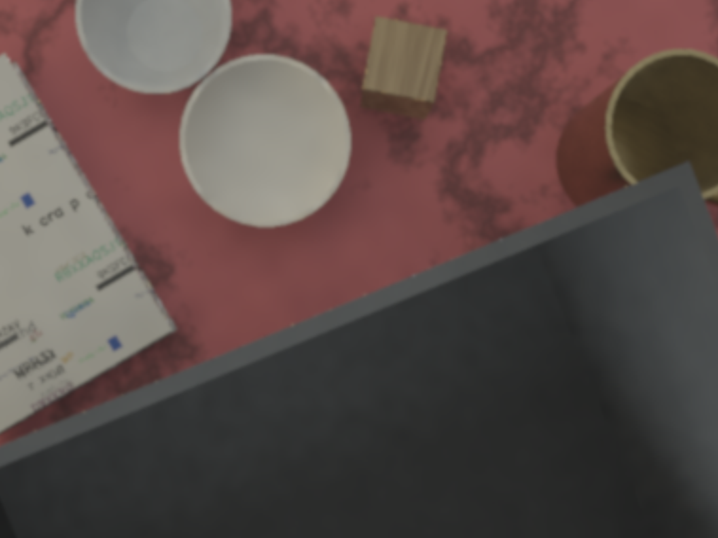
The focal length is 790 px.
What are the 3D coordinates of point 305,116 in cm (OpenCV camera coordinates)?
(-3.4, -9.6, 51.5)

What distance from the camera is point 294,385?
1.669 feet

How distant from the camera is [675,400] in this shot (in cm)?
38.5

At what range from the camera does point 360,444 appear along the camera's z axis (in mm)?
508

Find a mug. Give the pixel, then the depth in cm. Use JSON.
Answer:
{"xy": [665, 131], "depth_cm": 52.5}

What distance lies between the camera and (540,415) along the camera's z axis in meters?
0.513

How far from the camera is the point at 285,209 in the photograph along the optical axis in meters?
0.505

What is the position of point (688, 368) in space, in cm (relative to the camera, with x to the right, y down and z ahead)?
(15.0, 4.6, 35.5)

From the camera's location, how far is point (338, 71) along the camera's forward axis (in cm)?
52.4

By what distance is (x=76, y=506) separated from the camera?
50.0 cm

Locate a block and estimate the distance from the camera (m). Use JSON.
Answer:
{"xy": [402, 67], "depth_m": 0.481}

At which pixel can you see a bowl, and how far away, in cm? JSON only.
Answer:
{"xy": [264, 141], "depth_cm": 51.5}

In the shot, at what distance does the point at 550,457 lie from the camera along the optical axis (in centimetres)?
51.2
